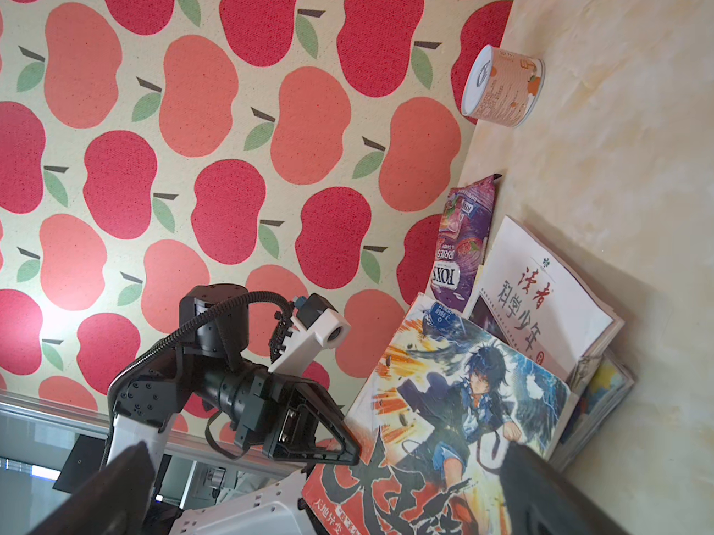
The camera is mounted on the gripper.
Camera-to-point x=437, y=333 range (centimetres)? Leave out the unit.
30.1
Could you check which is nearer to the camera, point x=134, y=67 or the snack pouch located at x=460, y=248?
snack pouch located at x=460, y=248
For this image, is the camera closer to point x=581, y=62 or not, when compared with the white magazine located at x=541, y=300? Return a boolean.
false
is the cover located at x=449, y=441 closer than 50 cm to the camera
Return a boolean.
true
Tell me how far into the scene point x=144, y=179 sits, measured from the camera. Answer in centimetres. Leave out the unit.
64.8
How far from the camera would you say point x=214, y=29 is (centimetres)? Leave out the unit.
59.4
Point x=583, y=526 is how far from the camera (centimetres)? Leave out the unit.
6.8
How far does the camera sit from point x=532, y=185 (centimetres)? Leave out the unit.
40.2
